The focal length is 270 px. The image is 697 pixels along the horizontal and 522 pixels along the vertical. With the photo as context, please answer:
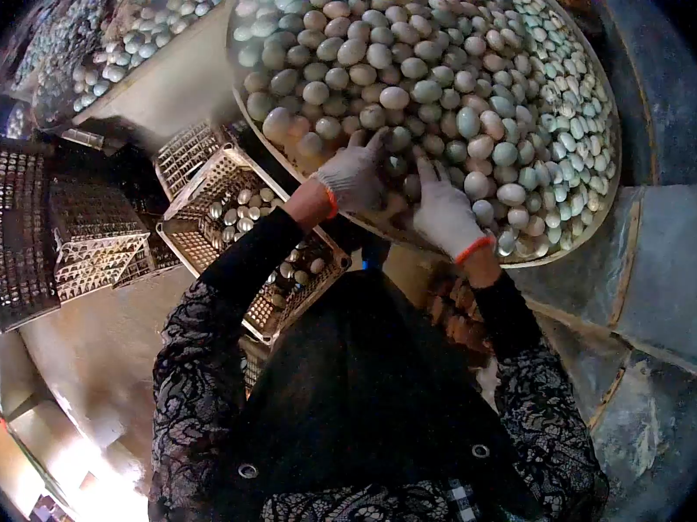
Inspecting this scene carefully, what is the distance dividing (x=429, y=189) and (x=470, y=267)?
0.124 meters

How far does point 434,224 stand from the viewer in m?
0.353

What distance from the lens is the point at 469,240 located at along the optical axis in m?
0.339

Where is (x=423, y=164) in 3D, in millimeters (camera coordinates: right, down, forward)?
(111, -143, 367)

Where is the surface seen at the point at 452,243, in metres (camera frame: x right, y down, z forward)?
(0.142, -0.025, 0.343)

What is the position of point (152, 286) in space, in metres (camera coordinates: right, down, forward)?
(-1.140, 0.140, 1.244)

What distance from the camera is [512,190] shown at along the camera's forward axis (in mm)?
390

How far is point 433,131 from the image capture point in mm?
399

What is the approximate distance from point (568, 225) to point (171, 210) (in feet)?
3.081

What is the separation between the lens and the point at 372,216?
1.283 ft

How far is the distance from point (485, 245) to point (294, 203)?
10.20 inches

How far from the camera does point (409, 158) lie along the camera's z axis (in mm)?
402

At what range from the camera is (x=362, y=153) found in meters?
0.346

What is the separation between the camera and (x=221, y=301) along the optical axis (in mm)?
271

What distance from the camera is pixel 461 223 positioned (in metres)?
0.344

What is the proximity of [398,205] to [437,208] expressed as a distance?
0.063 m
